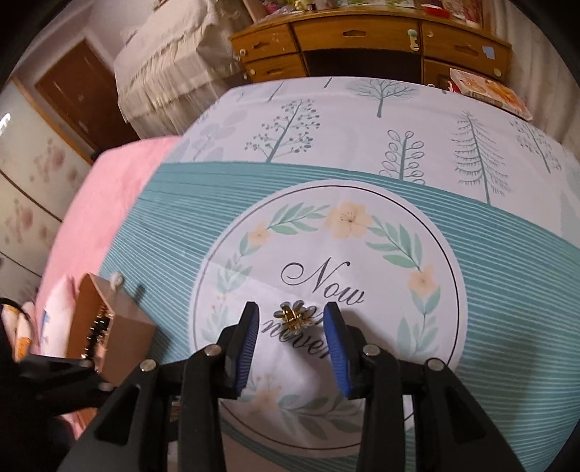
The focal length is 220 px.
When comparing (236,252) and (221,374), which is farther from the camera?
(236,252)

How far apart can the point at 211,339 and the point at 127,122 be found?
8.128ft

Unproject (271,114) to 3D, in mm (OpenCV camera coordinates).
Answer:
(-26, -179, 254)

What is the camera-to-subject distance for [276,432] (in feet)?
0.359

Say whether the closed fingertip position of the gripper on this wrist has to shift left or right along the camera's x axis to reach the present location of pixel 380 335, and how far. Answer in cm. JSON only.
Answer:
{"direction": "right", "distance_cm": 5.3}

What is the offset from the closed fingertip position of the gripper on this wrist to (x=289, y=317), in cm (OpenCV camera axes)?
(-0.2, 0.6, 0.6)

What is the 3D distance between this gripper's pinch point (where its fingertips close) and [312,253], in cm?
4.5

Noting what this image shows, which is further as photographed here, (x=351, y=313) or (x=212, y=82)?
(x=212, y=82)

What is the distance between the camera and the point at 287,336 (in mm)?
137

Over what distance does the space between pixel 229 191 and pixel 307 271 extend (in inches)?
4.69

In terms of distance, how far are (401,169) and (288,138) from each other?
0.123 m

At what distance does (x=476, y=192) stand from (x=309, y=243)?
0.485 feet

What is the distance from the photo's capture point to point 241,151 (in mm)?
236

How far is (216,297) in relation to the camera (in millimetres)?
165

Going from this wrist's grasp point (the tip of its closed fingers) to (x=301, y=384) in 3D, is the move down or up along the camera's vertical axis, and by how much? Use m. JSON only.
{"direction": "down", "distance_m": 0.047}

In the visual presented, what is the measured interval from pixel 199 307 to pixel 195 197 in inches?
5.01

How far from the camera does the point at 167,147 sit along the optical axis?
0.609m

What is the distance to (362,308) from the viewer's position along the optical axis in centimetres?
12.9

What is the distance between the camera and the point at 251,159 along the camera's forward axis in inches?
8.76

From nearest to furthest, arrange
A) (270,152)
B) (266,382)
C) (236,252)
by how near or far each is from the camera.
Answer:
(266,382) → (236,252) → (270,152)

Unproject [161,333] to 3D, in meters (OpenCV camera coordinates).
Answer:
(-0.118, 0.076, 0.168)

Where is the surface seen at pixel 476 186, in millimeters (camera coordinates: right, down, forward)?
(155, -53, 132)

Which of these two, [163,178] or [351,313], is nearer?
[351,313]

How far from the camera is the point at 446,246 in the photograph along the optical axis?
125 millimetres

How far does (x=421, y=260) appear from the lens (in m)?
0.128

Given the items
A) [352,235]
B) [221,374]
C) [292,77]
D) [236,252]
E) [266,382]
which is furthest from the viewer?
[292,77]

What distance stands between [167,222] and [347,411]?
25.2 centimetres
